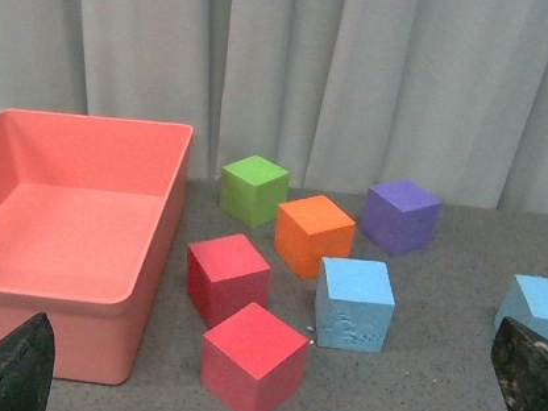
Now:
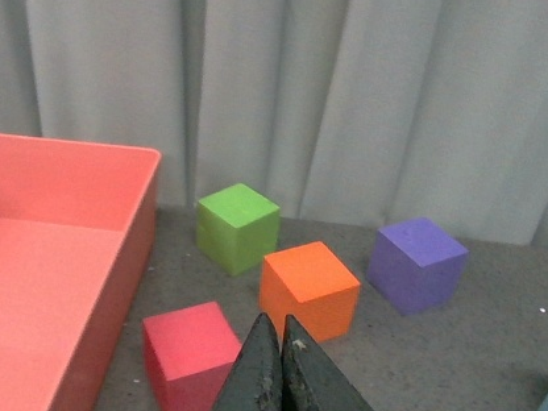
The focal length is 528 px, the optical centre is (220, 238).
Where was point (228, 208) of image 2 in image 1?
[248, 172]
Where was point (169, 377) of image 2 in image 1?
[212, 280]
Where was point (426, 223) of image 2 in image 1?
[407, 183]
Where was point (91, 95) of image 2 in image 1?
[132, 84]
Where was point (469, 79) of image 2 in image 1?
[440, 68]
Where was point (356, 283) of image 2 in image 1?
[352, 223]
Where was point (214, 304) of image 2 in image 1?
[242, 235]
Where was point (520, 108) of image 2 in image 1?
[481, 90]
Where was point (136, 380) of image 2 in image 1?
[180, 297]
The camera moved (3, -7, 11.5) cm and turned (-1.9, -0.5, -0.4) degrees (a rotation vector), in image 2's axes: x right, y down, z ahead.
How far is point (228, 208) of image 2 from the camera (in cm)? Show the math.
In image 1: (248, 172)
Lens distortion: small
Corrected for the turn = (248, 172) rotated by (1.9, 0.5, 0.4) degrees = (253, 154)
Shift in y = 154 − 208 = -54 px
Pixels from centre = 154 − 238 = -84 px
Depth = (focal length × move down − pixels from centre × move ahead) ÷ shift = (528 × (-7) − (-84) × 11.5) ÷ (-54) = (-3696 − (-966)) ÷ (-54) = -2730 ÷ (-54) = 50.6 cm
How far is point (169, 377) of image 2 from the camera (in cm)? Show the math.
In image 1: (212, 280)
Lens distortion: small
Corrected for the turn = (212, 280) rotated by (1.9, 0.5, 0.4) degrees = (216, 262)
Shift in y = 262 − 377 = -115 px
Pixels from centre = 262 − 238 = 24 px
Depth = (focal length × move down − pixels from centre × move ahead) ÷ shift = (528 × (-7) − 24 × 11.5) ÷ (-115) = (-3696 − 276) ÷ (-115) = -3972 ÷ (-115) = 34.5 cm
